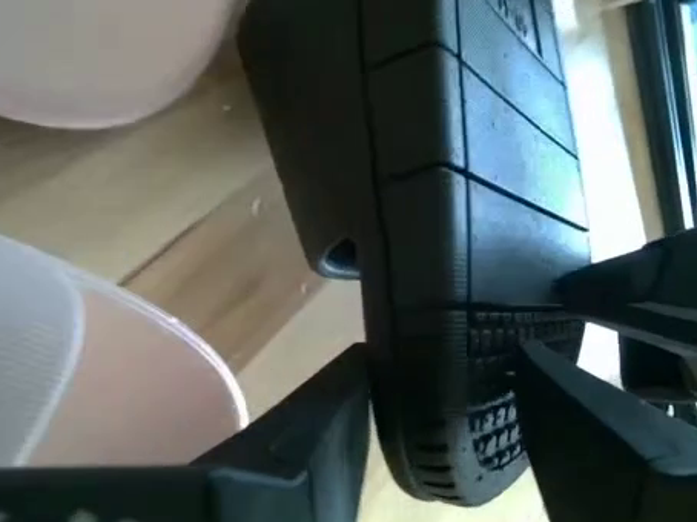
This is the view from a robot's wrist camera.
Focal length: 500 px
Identify whether the light pink slide near (x=74, y=63) is left or right of the gripper in the image.
Answer:
left
Do you know how far the fingertips are from the black slide near (x=412, y=91) in centimeters?
Answer:
5.6
Measured only along the gripper's pointing direction, how far away from the fingertips is the light pink slide near (x=74, y=63) in centimeters?
Answer:
3.1
vertical offset, wrist-cam image, gripper line to the light pink slide near (x=74, y=63)
Measure in centimeters. Positive means down.
Answer:
-6.2
